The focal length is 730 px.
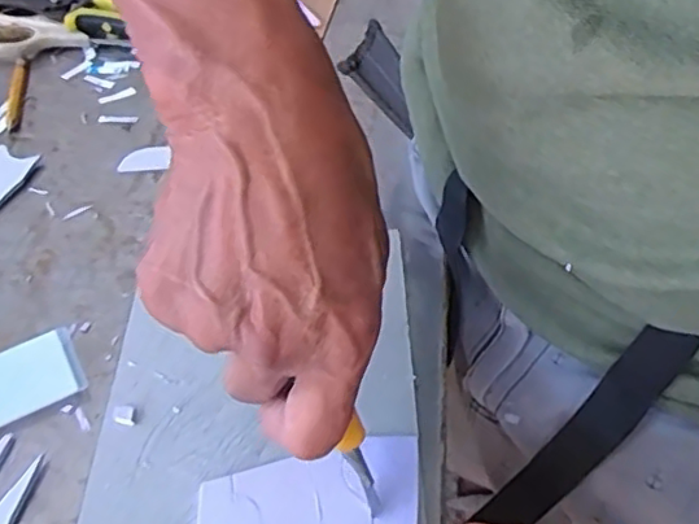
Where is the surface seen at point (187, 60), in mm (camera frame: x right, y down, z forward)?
(-49, -62, 220)

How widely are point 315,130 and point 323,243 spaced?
0.117 feet

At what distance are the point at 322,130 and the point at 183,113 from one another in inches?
1.71

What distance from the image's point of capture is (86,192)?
1.420ft

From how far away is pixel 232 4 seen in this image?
0.221m

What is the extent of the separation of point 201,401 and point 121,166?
0.178m

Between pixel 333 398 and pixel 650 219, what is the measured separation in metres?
0.124

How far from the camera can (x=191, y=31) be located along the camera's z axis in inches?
8.62

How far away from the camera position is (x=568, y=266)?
0.274 meters

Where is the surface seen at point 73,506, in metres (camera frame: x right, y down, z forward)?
(-0.111, 0.098, 0.306)

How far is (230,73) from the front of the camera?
0.218 m

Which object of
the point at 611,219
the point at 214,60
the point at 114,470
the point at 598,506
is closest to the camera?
the point at 214,60

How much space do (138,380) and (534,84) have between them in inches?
8.72

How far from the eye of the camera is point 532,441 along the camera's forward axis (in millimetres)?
392

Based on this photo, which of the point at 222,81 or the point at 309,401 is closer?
the point at 222,81

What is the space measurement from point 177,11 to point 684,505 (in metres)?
0.314

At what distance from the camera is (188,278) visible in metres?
0.237

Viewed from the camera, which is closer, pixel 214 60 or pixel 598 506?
pixel 214 60

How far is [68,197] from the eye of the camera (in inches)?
16.93

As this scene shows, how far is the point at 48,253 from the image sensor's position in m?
0.399

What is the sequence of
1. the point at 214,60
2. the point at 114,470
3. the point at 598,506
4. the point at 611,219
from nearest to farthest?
the point at 214,60
the point at 611,219
the point at 114,470
the point at 598,506

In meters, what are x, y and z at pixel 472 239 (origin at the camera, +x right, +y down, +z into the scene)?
(0.062, -0.012, 0.363)
